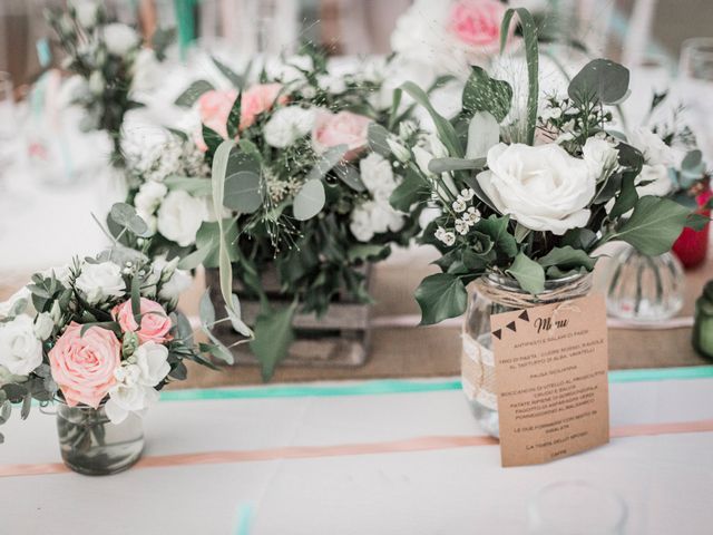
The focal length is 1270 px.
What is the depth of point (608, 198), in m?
1.13
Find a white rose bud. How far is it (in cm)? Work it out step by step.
Location: (539, 186)
Opposite edges: (488, 167), (588, 204)
Apparent span = √((588 - 488)² + (204 - 167)²) = 107 px
True span ≈ 9.1 cm
Distance from the camera = focal length × true span / apparent span = 1270 × 9.1 / 107 = 108.0 cm
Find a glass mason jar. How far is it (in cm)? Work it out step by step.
Location: (481, 338)
Opposite edges: (466, 396), (546, 281)
Apparent span = √((546 - 466)² + (396 - 281)²) = 140 px
True span ≈ 13.3 cm
Distance from the camera = focal length × true span / apparent span = 1270 × 13.3 / 140 = 120.7 cm
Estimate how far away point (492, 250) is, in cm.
112.5
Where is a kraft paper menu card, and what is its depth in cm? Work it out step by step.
Location: (553, 380)
Opposite edges: (544, 460), (562, 302)
Apparent span = √((562 - 544)² + (460 - 302)²) = 159 px
True span ≈ 14.6 cm
Distance from the camera = focal length × true span / apparent span = 1270 × 14.6 / 159 = 116.6 cm
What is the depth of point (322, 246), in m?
1.31
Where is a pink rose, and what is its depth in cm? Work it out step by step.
Location: (85, 363)
Opposite edges: (76, 405), (91, 327)
Apparent span = √((91 - 76)² + (405 - 327)²) = 79 px
True span ≈ 6.8 cm
Distance from the camera = focal length × true span / apparent span = 1270 × 6.8 / 79 = 109.3 cm
